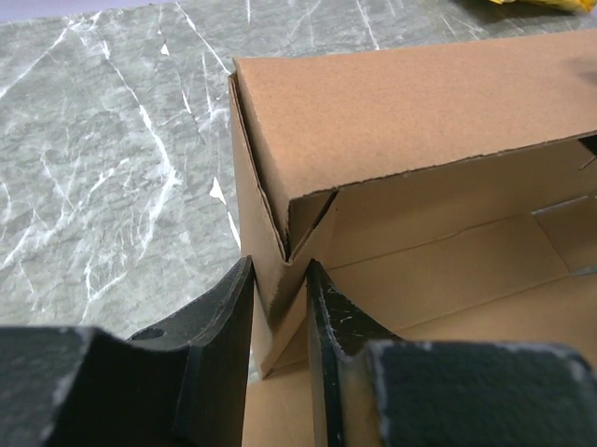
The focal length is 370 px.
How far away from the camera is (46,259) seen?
26.0 centimetres

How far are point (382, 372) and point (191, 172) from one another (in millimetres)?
300

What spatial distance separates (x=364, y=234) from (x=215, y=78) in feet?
0.79

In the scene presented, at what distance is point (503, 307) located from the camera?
27.8 centimetres

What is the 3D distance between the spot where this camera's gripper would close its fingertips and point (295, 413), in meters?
0.12

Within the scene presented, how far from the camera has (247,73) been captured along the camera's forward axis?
0.11 m

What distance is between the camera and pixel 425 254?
29.2 centimetres

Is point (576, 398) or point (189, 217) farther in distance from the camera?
point (189, 217)

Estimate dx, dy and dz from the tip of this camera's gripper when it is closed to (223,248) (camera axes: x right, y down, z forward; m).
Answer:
(-0.050, -0.001, 0.129)

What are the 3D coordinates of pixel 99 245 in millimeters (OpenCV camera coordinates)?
(-147, 14, 269)

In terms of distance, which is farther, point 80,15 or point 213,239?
point 80,15

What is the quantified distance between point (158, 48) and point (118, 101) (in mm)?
87

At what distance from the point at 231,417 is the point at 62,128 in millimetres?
326

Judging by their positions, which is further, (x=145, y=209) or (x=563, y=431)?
(x=145, y=209)

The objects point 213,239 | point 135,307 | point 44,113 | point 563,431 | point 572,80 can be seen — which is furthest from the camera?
point 44,113

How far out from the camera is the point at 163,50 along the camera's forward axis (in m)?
0.39

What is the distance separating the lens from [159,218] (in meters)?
0.29

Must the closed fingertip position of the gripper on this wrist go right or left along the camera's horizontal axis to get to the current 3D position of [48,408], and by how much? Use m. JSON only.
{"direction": "left", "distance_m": 0.016}

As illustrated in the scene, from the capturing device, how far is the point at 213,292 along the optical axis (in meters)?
0.10

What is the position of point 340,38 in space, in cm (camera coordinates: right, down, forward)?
(5.2, -22.4, 43.3)

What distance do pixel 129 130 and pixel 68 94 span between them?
0.254 ft

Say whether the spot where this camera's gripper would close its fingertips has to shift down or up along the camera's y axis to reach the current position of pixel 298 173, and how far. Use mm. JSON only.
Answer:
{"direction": "up", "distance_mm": 30}

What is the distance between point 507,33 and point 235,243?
466 millimetres

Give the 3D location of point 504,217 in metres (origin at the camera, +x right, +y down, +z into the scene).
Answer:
(0.176, -0.007, 0.309)

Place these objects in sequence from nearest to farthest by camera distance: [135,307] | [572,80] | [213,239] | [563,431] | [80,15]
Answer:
[563,431] < [572,80] < [135,307] < [213,239] < [80,15]

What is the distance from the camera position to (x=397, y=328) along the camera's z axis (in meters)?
0.26

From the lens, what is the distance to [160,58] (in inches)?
15.05
